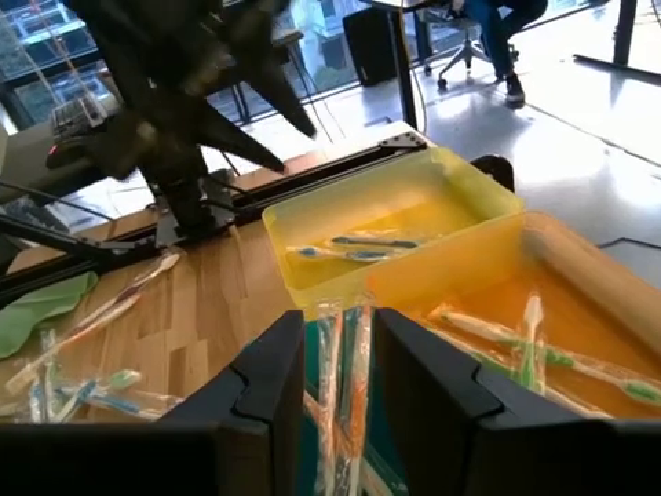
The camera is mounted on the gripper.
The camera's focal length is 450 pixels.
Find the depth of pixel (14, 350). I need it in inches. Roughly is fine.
around 22 in

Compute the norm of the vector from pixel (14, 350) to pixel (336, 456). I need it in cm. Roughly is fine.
around 48 cm

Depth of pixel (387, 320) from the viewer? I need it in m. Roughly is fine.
around 0.10 m

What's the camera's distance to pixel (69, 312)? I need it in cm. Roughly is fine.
around 60 cm

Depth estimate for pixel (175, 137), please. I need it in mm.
around 268 mm

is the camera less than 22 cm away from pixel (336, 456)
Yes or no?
no

